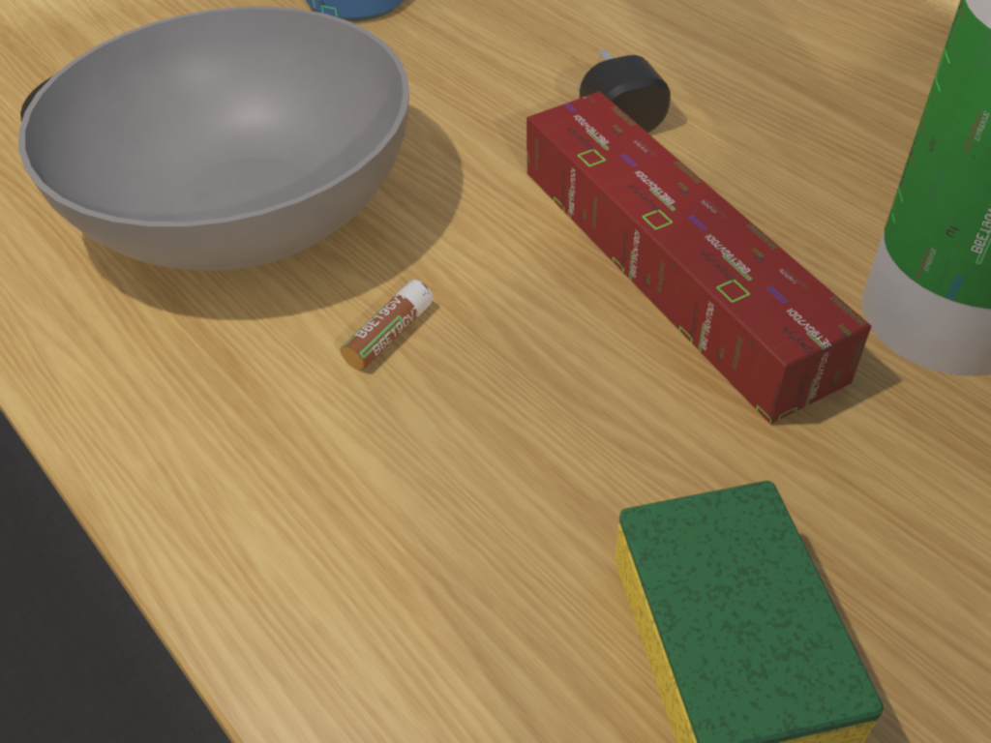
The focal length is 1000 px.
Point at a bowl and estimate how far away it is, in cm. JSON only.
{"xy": [219, 135], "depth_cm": 55.4}
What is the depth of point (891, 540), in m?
0.379
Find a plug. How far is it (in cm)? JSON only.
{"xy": [629, 88], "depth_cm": 52.9}
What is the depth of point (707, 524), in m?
0.347
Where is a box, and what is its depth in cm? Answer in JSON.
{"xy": [696, 257], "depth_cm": 43.4}
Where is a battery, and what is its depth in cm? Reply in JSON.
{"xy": [386, 325], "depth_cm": 44.6}
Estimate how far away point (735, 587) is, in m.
0.331
